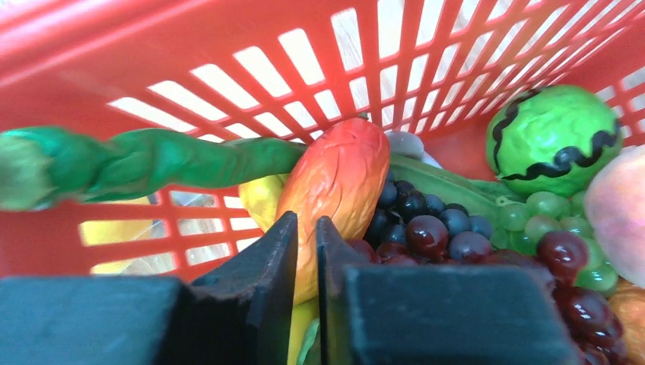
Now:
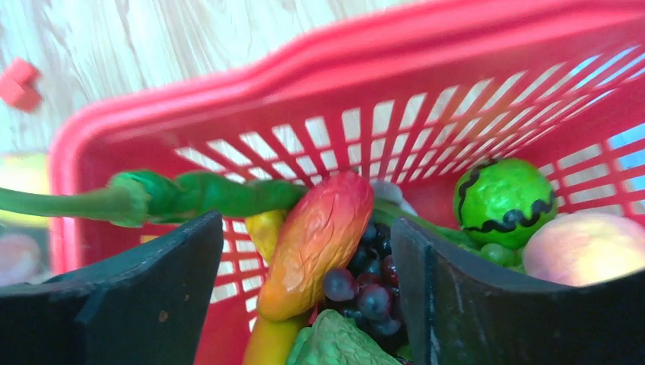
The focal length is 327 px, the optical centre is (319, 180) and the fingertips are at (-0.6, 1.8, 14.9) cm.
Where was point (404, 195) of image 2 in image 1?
[425, 146]
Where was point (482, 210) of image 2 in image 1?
[525, 152]
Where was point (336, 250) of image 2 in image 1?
[348, 217]
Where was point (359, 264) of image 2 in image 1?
[378, 231]
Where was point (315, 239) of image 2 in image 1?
[320, 206]
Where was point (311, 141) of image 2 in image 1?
[298, 74]
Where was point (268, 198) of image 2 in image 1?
[256, 161]
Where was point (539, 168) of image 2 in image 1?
[596, 93]
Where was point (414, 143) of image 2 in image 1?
[436, 72]
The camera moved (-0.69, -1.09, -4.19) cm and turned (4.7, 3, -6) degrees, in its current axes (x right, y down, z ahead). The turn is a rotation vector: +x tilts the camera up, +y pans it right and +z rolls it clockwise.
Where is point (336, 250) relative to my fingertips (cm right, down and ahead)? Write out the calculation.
In image 1: (348, 217)
Lens distortion: small
Corrected for the turn = (348, 217) rotated by (-4.7, -3, 6) degrees = (326, 246)
Parallax in x = 326 − 336 = -10 px
Pixels from centre = 326 − 319 = 7 px
Depth = (focal length × move right − pixels from centre × move ahead) / parallax = (327 × (-0.69) − 7 × (-4.19)) / (-10) = (-225.63 − (-29.33)) / (-10) = -196.3 / (-10) = 19.6 cm
Right of the camera = (x − centre x) × depth / focal length = (336 − 319) × 19.6 / 327 = 1.0 cm
Down from the camera = (y − centre y) × depth / focal length = (250 − 180) × 19.6 / 327 = 4.2 cm
Offset = (right, down, depth) − fingertips = (1.0, 4.2, 19.6) − (-0.6, 1.8, 14.9) = (1.6, 2.4, 4.7) cm
Between the fingers? no
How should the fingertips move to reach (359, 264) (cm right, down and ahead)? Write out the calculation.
In image 1: (378, 231)
Lens distortion: small
Corrected for the turn = (378, 231) rotated by (-4.7, -3, 6) degrees = (354, 263)
Parallax in x = 354 − 359 = -5 px, too small to triangulate
Estimated depth ≈ 22.1 cm
Right of the camera = (x − centre x) × depth / focal length = (359 − 319) × 22.1 / 327 = 2.7 cm
Down from the camera = (y − centre y) × depth / focal length = (264 − 180) × 22.1 / 327 = 5.7 cm
Offset = (right, down, depth) − fingertips = (2.7, 5.7, 22.1) − (-0.6, 1.8, 14.9) = (3.3, 3.9, 7.2) cm
Between the fingers? no
